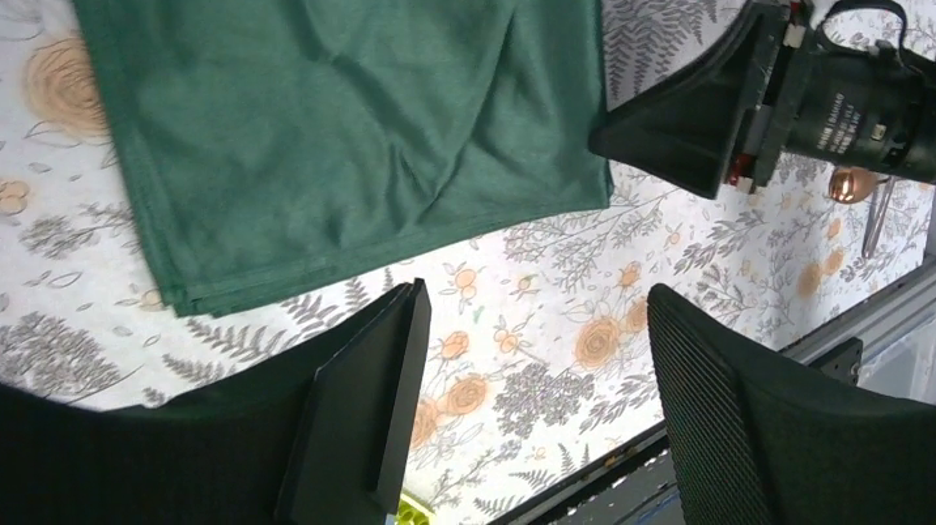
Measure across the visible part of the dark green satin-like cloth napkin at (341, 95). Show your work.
Actual span ≈ 24.2 cm
Endpoints: (106, 107), (601, 82)
Span in the image = √((601 − 106)² + (107 − 82)²) = 496 px
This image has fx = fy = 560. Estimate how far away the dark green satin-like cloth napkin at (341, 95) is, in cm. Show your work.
Depth = focal length × actual span ÷ span in the image = 560 × 24.2 ÷ 496 = 27.3 cm
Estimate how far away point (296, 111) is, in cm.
26.3
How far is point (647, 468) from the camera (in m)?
0.49
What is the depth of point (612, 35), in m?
0.35
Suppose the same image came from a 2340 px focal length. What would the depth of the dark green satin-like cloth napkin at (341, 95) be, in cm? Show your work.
Depth = focal length × actual span ÷ span in the image = 2340 × 24.2 ÷ 496 = 114.2 cm
